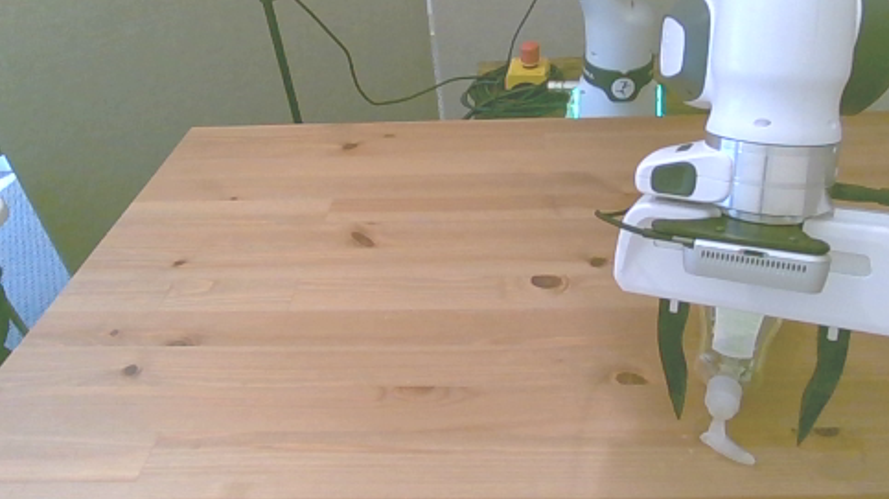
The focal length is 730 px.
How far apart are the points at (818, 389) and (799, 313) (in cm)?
5.9
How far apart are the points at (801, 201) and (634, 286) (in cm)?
13.6
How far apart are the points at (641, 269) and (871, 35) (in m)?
0.23
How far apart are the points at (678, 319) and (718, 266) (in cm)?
5.5
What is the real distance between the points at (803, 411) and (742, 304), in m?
0.09
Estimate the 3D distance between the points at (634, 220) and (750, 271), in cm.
8.5
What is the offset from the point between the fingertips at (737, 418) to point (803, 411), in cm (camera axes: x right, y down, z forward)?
3.7, -1.6, -3.2
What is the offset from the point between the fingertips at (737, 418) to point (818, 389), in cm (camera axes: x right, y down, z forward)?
4.4, -3.4, -3.9
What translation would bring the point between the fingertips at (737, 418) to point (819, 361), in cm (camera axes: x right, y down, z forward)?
4.3, -5.4, -4.3
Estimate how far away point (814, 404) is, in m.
0.51
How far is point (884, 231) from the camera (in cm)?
45.8
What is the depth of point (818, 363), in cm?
49.8
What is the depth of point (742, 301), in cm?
50.2
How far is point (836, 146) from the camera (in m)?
0.46
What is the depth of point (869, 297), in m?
0.47
